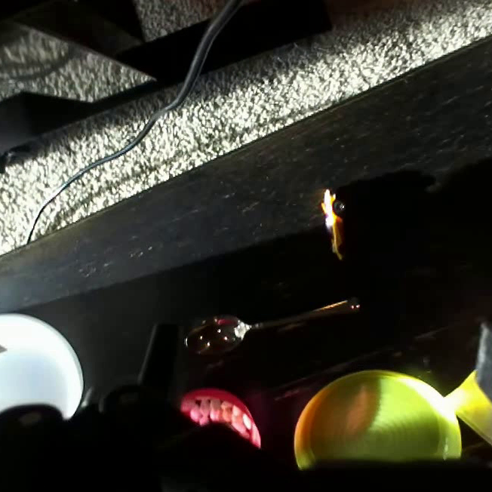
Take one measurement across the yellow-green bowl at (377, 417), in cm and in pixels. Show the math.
Physical size ≈ 17.9 cm
Edges: (297, 422), (452, 411)
Size in pixels = sqrt((452 - 297)^2 + (422 - 411)^2) = 155 px
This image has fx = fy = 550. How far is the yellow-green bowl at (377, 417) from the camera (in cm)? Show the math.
Depth = focal length * physical size / size in pixels = 550 * 17.9 / 155 = 63.5 cm
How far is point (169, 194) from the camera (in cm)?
60.7
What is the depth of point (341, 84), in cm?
98.5
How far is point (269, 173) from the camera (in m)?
0.590
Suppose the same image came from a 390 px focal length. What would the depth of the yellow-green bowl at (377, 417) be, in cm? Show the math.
Depth = focal length * physical size / size in pixels = 390 * 17.9 / 155 = 45.0 cm
